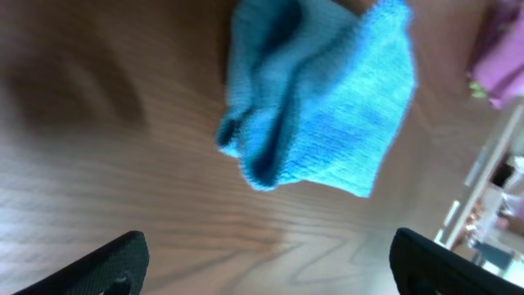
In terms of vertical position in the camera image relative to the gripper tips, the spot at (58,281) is further down.
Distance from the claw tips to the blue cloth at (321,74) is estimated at 8.6cm.
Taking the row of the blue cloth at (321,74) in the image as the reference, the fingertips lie below it.
